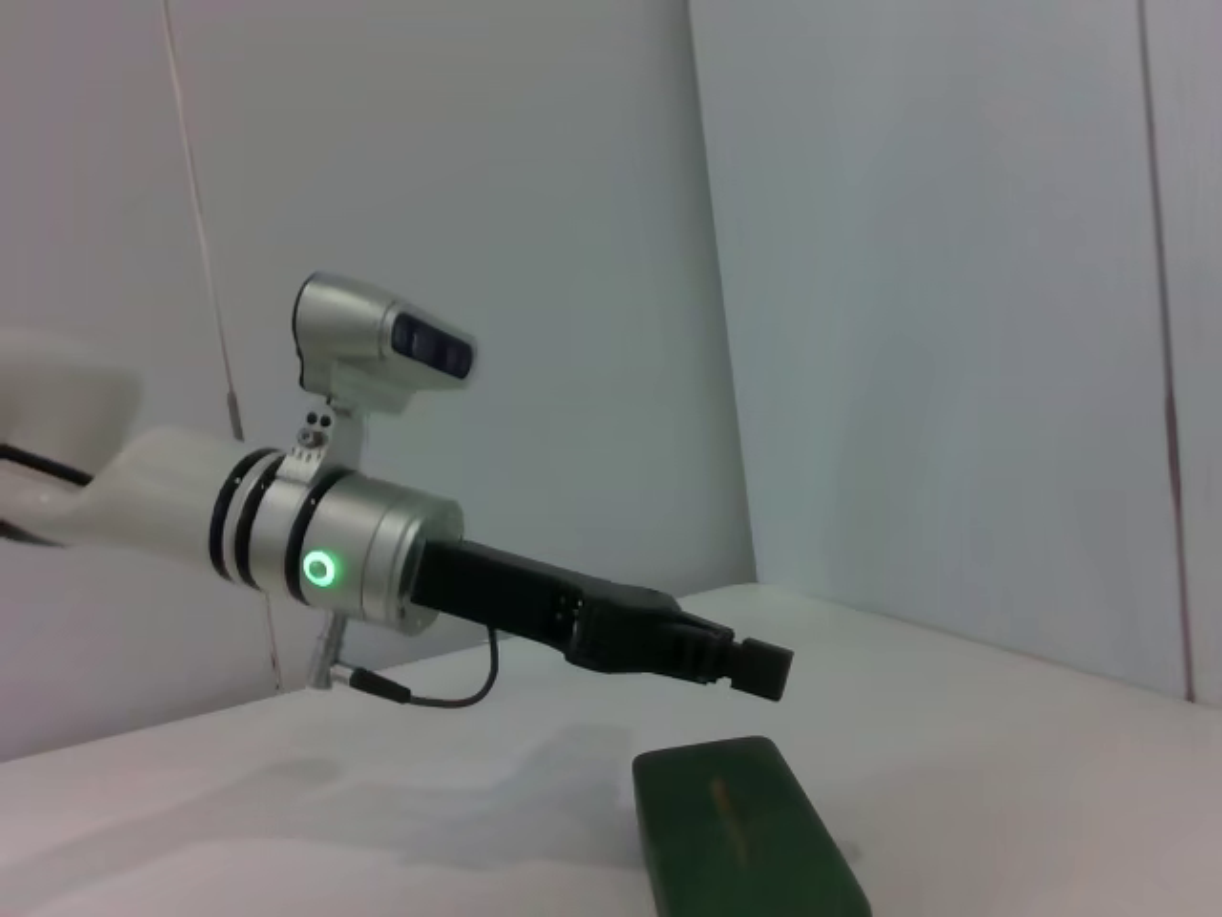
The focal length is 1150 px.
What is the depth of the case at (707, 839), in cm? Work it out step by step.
Actual size ≈ 6.9 cm
Opposite edges: (641, 848), (823, 824)
Apparent size = √((823 - 641)² + (848 - 824)²) = 184 px
Depth = focal length · actual size / apparent size = 1150 · 6.9 / 184 = 43.1 cm
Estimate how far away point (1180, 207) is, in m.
0.548
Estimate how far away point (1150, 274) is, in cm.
57.0
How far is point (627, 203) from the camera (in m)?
0.905
